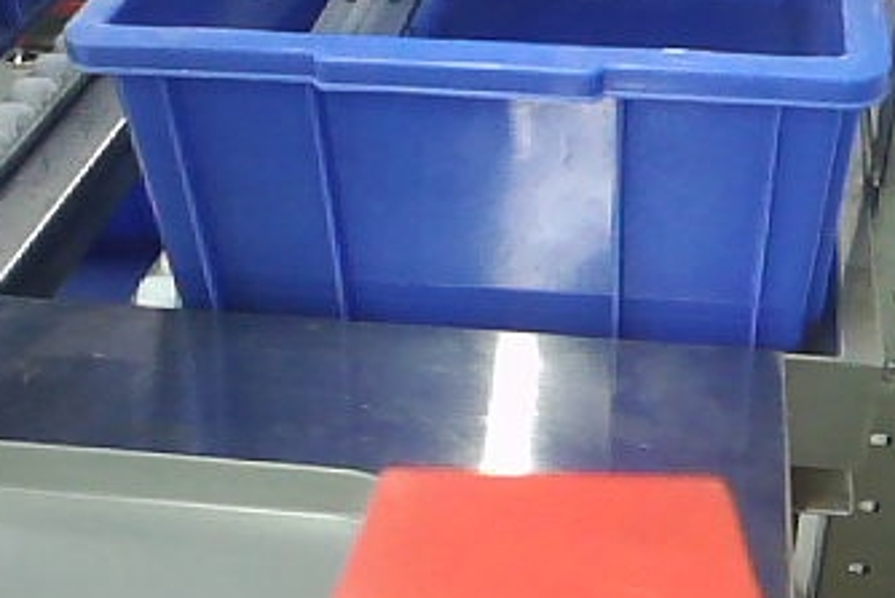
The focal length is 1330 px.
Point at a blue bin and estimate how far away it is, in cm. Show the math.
Position in the image: (601, 140)
Opposite edges: (79, 60), (888, 60)
Apparent size = 888 - 79 = 809 px
Real size ≈ 33.3 cm
Depth = focal length * real size / apparent size = 1330 * 33.3 / 809 = 54.7 cm
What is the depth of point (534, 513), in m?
0.12
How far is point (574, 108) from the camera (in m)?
0.55
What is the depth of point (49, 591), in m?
0.46
